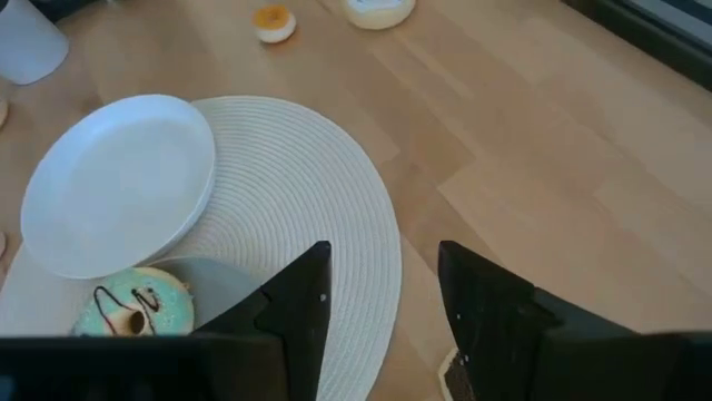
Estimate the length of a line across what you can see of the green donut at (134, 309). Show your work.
Actual size ≈ 7.6 cm
Edge pixels: (91, 301), (193, 301)
Size in the image = 193 − 91 = 102 px
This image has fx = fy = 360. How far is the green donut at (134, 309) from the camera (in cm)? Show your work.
Depth = focal length × actual size / size in the image = 360 × 7.6 / 102 = 26.8 cm
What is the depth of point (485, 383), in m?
0.078
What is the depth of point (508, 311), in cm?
6.7
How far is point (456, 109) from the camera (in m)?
0.345
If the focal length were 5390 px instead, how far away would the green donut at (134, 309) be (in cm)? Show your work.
Depth = focal length × actual size / size in the image = 5390 × 7.6 / 102 = 401.6 cm
